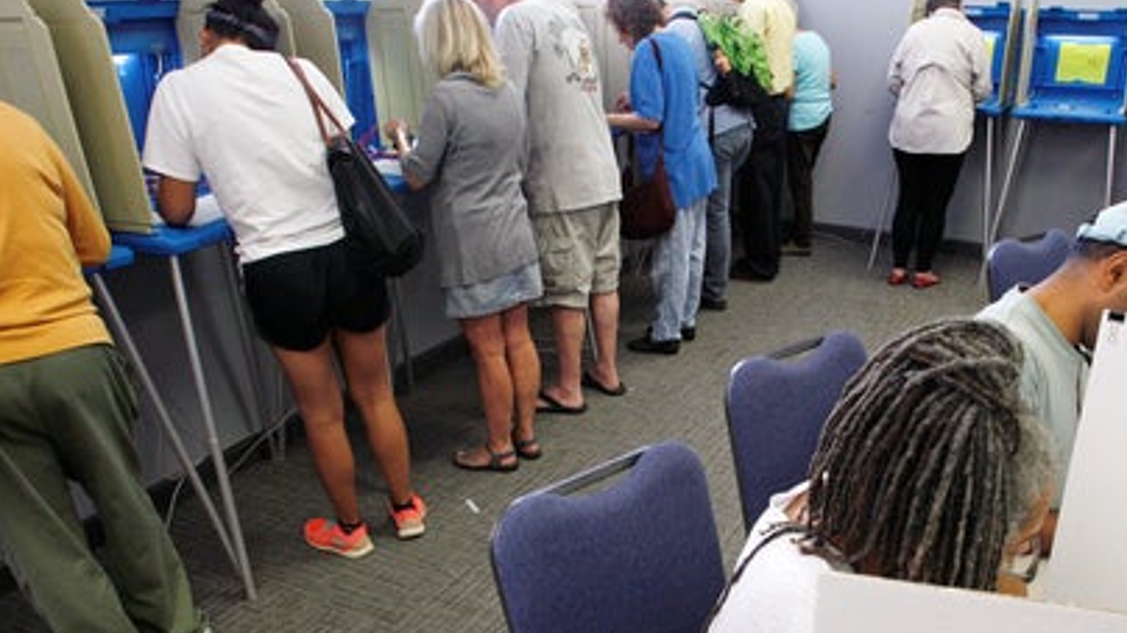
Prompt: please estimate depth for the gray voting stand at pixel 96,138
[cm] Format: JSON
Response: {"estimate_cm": 255}

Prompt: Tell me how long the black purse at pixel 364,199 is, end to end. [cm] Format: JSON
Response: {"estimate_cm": 58}

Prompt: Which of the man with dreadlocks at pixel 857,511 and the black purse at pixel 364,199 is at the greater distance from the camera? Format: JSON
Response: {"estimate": "black purse"}

